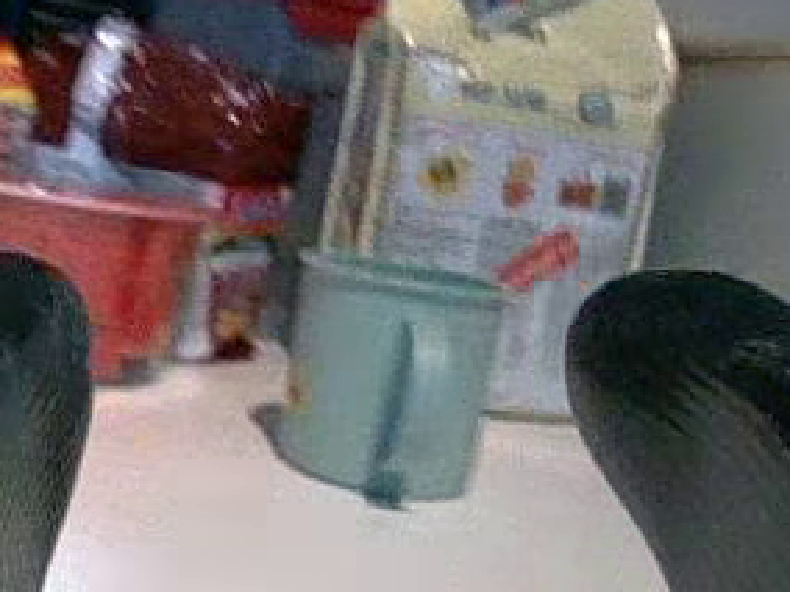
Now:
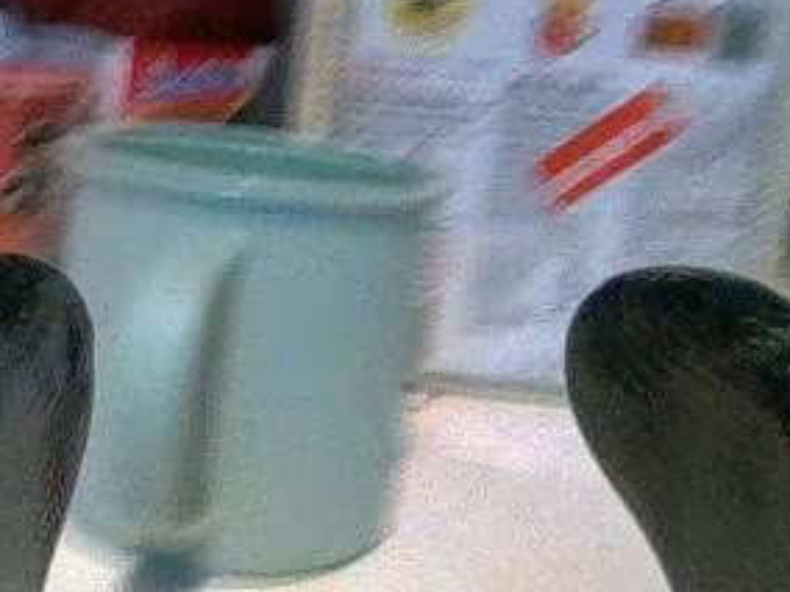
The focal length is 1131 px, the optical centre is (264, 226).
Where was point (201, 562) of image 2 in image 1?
[406, 482]
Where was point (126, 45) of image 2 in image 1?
[216, 187]
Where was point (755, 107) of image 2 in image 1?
[618, 239]
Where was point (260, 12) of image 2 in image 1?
[291, 164]
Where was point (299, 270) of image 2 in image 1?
[464, 324]
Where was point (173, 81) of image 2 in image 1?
[244, 210]
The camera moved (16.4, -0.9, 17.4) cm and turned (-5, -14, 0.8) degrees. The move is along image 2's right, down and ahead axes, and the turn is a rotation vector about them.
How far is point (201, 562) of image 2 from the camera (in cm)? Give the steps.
Same point in image 1: (406, 482)
Lens distortion: small
With the camera's turn undone = (406, 482) rotated by (5, 14, -0.8) degrees = (700, 388)
Disparity in x = 700 - 201 = 499 px
Pixels from centre = 700 - 264 = 436 px
Depth = (focal length * move right - pixels from centre * move ahead) / disparity = (1131 * 16.4 - 436 * 17.4) / 499 = (18548.4 - 7586.4) / 499 = 10962 / 499 = 22.0 cm
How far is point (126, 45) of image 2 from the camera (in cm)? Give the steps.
Same point in image 1: (216, 187)
Lens distortion: small
With the camera's turn undone = (216, 187) rotated by (5, 14, -0.8) degrees = (495, 84)
Disparity in x = 495 - 126 = 369 px
Pixels from centre = 495 - 264 = 231 px
Depth = (focal length * move right - pixels from centre * move ahead) / disparity = (1131 * 16.4 - 231 * 17.4) / 369 = (18548.4 - 4019.4) / 369 = 14529 / 369 = 39.4 cm
